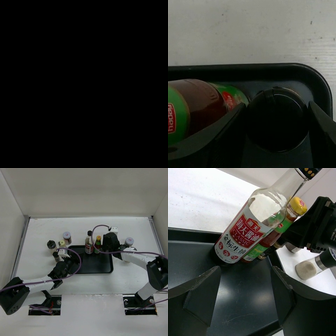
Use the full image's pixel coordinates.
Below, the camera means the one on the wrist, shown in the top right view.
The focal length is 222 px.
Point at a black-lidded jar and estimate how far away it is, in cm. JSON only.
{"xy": [275, 124], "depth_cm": 13.6}
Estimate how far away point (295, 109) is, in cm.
13.6
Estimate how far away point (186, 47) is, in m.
0.26
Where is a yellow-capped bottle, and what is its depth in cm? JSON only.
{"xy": [172, 117], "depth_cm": 10.7}
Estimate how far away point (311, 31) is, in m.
0.25
